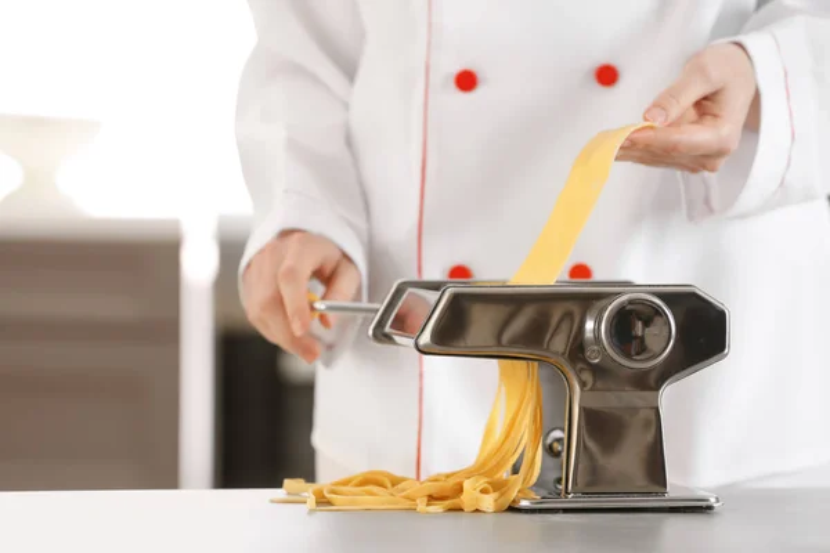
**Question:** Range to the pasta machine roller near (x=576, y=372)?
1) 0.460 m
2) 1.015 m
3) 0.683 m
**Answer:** 2)

